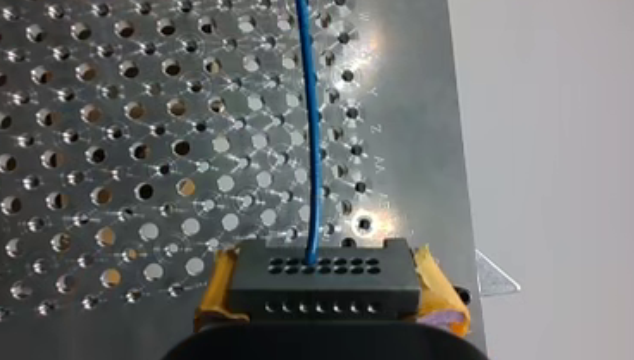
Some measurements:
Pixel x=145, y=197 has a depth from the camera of 25.7 cm.
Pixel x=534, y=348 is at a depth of 32.5 cm.
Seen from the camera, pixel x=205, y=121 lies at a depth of 26.3 cm.
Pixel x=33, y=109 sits 24.7 cm from the camera.
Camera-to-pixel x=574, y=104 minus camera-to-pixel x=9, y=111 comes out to 8.8 cm.
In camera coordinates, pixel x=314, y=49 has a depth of 27.5 cm.
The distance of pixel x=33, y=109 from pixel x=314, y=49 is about 14.0 cm.
